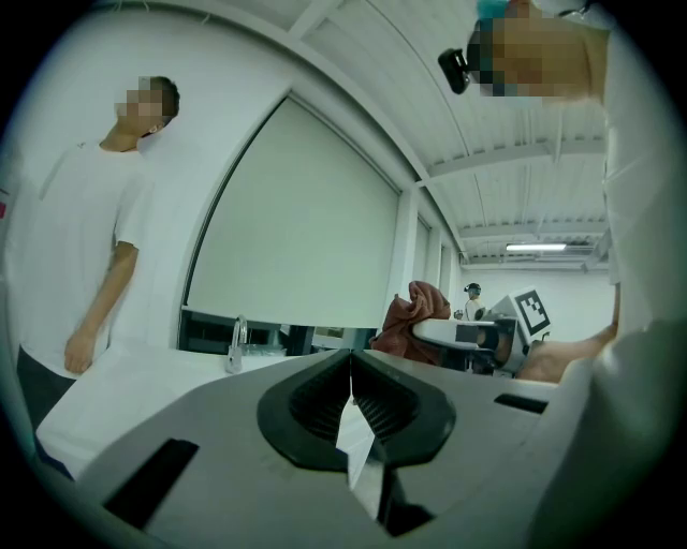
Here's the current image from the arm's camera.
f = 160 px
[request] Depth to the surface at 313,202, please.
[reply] Around 103.7 centimeters.
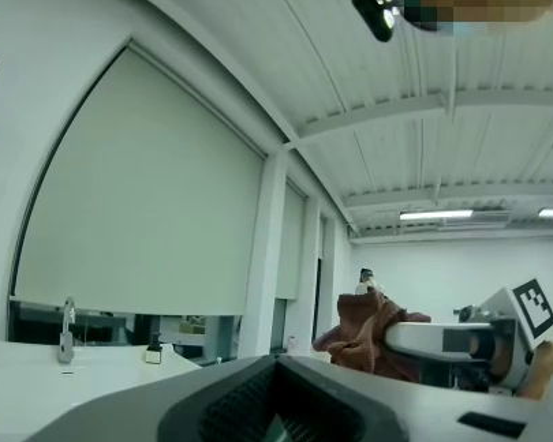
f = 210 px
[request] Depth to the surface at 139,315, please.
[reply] Around 105.6 centimeters.
